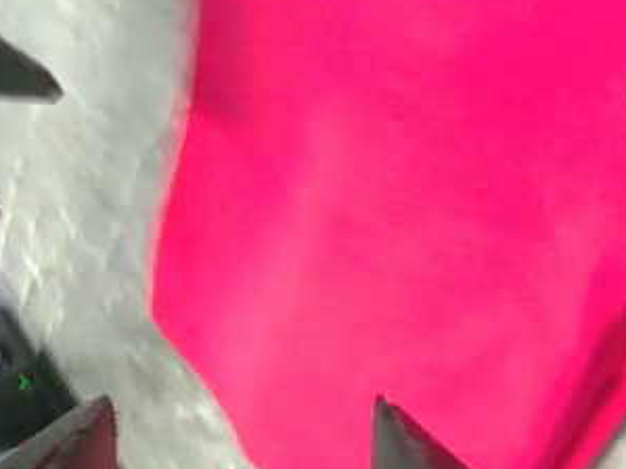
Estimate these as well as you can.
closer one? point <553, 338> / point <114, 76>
Point <553, 338>.
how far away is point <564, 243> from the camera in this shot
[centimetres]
21 centimetres.
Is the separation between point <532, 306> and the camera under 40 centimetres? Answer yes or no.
Yes.
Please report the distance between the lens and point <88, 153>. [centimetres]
49 centimetres.
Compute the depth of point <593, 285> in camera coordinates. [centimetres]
20 centimetres.
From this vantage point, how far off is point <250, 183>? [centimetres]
32 centimetres.
